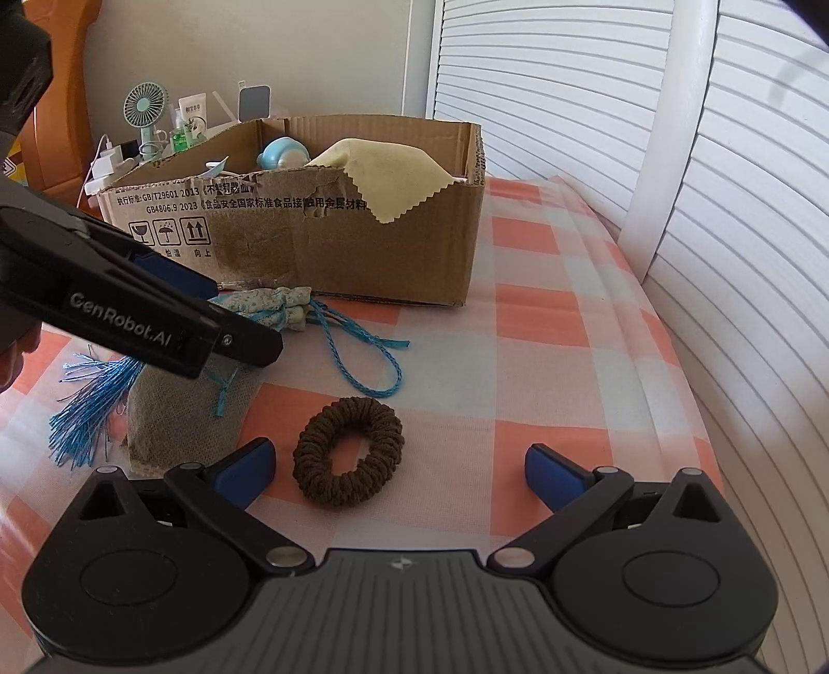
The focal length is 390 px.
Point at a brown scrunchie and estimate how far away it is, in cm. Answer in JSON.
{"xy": [367, 415], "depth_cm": 15.4}
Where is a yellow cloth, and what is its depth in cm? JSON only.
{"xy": [392, 176], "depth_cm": 15.8}
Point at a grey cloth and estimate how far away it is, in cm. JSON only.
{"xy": [174, 424], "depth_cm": 13.3}
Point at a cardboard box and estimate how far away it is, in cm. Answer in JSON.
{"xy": [295, 225], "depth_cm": 19.1}
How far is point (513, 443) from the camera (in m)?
0.158
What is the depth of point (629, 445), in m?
0.155
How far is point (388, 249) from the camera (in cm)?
19.5
